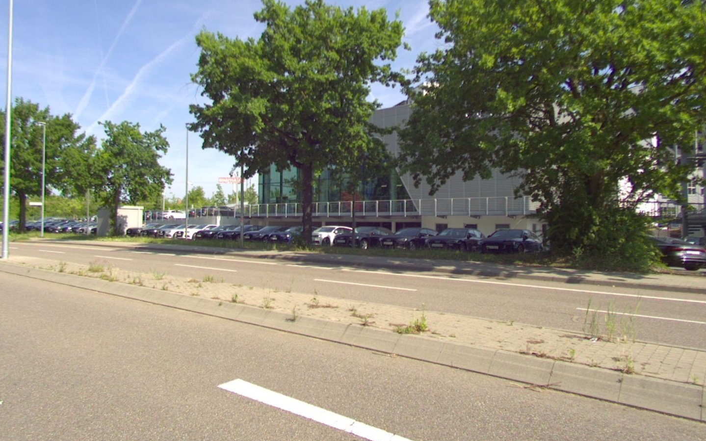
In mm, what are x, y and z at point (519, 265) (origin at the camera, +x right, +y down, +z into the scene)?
(5554, 1448, 16973)

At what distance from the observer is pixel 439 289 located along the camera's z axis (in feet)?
36.2

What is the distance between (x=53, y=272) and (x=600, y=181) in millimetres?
16763

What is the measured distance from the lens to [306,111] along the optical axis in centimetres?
2016

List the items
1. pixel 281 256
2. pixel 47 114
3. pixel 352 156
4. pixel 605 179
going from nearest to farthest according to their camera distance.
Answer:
pixel 605 179 → pixel 281 256 → pixel 352 156 → pixel 47 114

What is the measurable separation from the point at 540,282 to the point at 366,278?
4621 mm

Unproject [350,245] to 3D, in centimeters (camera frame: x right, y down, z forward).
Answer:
(-20, 124, 2600)

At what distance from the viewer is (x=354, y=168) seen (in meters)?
21.7

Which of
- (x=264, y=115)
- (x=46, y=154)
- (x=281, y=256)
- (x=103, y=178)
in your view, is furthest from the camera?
(x=46, y=154)

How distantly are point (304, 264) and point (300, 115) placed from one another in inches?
246

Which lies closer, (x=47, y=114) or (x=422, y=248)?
(x=422, y=248)

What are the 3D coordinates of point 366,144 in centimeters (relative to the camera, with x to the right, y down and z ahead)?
(55, -315, 2100)

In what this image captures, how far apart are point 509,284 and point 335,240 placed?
48.3 feet

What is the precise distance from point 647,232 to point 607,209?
5.90ft

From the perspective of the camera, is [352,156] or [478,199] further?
[478,199]

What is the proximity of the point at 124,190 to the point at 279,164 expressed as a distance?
19.9 m

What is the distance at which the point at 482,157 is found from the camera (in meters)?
20.2

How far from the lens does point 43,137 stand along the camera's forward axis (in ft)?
154

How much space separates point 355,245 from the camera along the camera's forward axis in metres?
25.8

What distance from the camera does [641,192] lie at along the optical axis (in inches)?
723

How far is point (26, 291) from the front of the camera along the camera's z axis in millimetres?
9258

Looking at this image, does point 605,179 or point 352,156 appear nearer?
point 605,179

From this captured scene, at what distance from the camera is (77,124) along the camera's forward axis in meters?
52.5
